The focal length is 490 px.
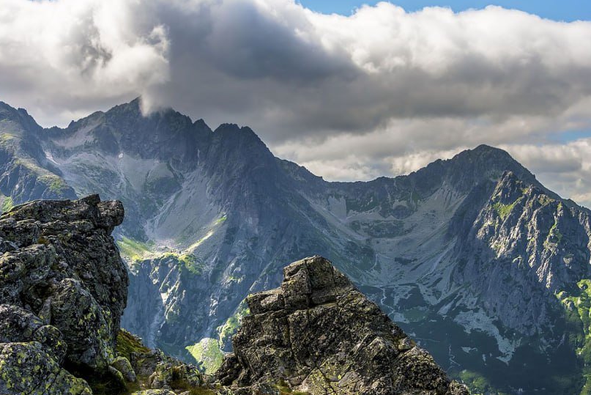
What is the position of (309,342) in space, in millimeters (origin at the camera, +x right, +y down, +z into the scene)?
(2065, 18920, 63459)

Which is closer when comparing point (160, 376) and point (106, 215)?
point (160, 376)

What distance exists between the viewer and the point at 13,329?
31.7 m

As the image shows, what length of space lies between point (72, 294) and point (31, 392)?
30.8 feet

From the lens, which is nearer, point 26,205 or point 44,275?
point 44,275

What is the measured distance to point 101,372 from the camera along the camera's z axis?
34472 mm

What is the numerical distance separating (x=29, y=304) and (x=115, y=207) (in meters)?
29.0

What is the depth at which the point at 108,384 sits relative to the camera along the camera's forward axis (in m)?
33.8

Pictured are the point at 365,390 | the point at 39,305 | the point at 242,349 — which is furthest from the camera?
the point at 242,349

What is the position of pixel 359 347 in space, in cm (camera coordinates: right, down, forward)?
(796, 1837, 5870)

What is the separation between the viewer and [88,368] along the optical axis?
3442 centimetres

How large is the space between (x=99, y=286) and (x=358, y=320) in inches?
1206

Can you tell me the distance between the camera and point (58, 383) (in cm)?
2958

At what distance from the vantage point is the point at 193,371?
1675 inches

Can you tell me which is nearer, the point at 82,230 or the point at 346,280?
the point at 82,230

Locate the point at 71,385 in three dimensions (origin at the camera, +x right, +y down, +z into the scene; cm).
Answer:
(-1273, 1087, 3005)

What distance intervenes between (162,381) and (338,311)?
3092cm

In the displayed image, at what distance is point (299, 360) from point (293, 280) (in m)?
12.4

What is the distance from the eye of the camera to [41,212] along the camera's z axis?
58395mm

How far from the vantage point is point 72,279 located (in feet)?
127

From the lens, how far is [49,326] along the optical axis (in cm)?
3302

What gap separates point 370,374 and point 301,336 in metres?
11.8

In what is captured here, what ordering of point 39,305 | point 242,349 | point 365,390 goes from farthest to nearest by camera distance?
point 242,349 → point 365,390 → point 39,305
